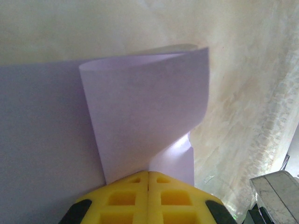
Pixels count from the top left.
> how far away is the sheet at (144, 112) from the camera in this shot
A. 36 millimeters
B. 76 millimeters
B. 76 millimeters
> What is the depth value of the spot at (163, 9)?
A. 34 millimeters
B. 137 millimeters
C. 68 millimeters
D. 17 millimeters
C. 68 millimeters
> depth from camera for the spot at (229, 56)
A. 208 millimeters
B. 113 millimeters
B. 113 millimeters
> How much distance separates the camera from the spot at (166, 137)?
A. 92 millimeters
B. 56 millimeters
A. 92 millimeters
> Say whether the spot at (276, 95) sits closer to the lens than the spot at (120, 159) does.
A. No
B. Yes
A. No
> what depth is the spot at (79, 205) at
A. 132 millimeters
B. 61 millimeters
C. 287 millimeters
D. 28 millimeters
B. 61 millimeters
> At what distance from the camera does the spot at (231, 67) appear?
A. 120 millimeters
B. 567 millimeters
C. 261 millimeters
A. 120 millimeters
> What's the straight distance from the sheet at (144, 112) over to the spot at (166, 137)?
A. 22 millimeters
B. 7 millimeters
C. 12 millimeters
A. 22 millimeters
